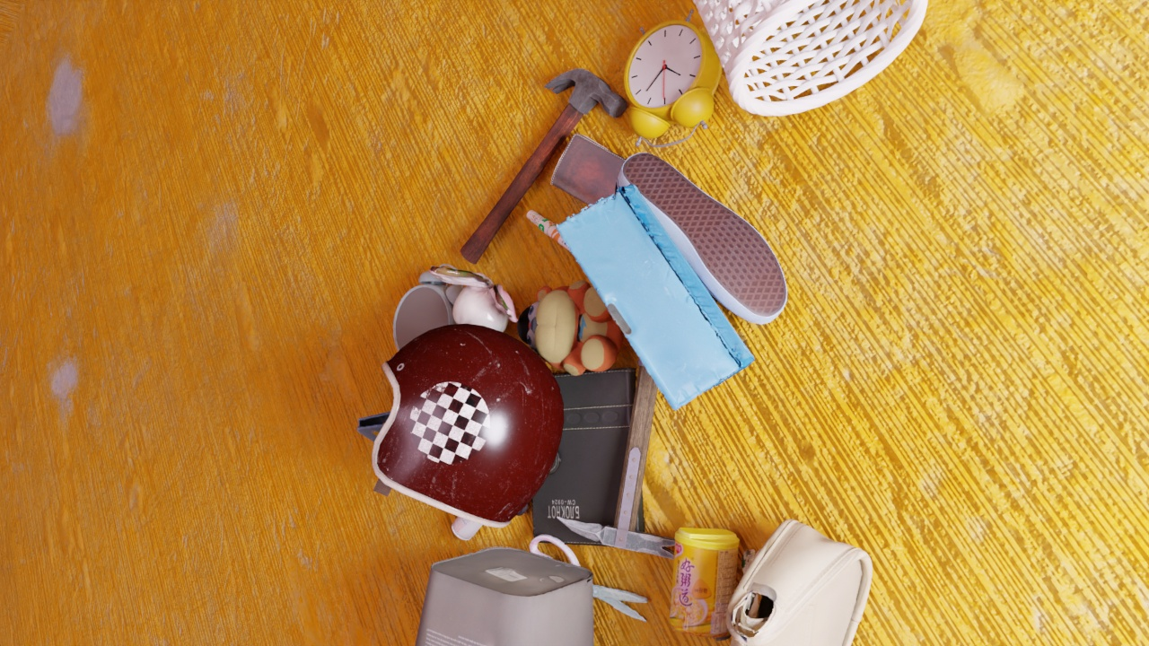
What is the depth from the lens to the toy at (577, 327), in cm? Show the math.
Opposite edges: (539, 291), (612, 367)
Physical size across the line of sight ~ 12.7 cm
Apparent size = sqrt((612 - 539)**2 + (367 - 291)**2) = 105 px
Focal length ~ 820 px
Distance = focal length * physical size / apparent size = 820 * 12.7 / 105 = 99.2 cm
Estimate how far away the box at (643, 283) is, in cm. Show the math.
Opposite edges: (591, 204), (714, 386)
Physical size across the line of sight ~ 23.3 cm
Apparent size = sqrt((714 - 591)**2 + (386 - 204)**2) = 220 px
Distance = focal length * physical size / apparent size = 820 * 23.3 / 220 = 86.8 cm
